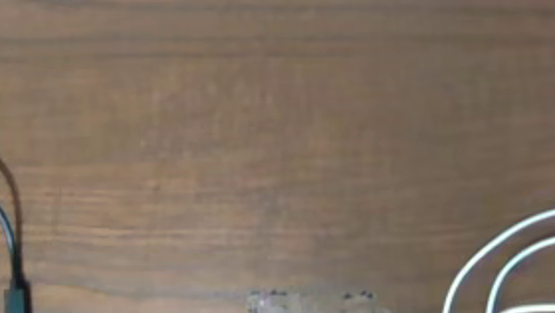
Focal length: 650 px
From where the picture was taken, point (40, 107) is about 41.4cm away.
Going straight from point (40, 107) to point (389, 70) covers 22.1cm.
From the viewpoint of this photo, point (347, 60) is 38.6cm away.
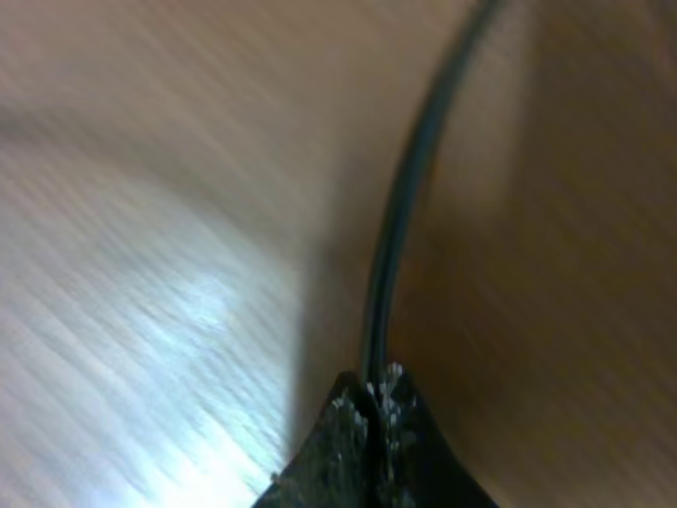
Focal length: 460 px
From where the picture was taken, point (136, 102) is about 10.0cm away.
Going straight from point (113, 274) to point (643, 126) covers 11.6cm.
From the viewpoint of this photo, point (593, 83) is 9.0cm away.
